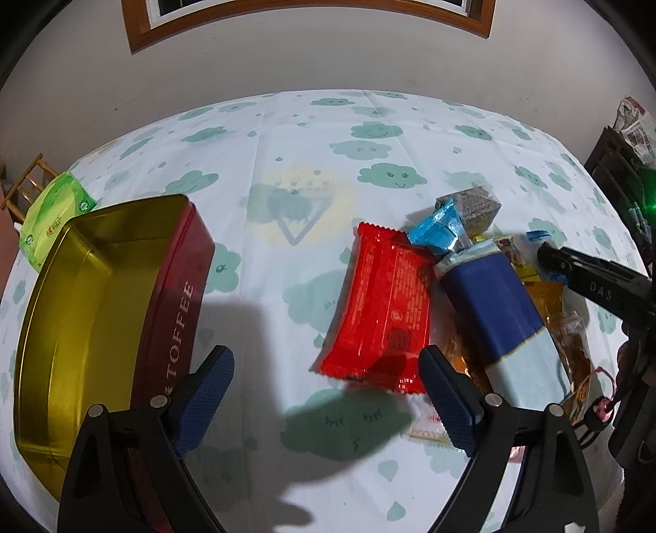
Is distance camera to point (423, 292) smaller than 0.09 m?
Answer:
no
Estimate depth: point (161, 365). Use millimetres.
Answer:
106 mm
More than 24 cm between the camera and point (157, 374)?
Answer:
no
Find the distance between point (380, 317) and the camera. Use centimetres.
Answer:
14.3 cm
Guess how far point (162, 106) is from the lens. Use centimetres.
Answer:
75.1 cm
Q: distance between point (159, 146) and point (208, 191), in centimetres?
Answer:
19.0 cm
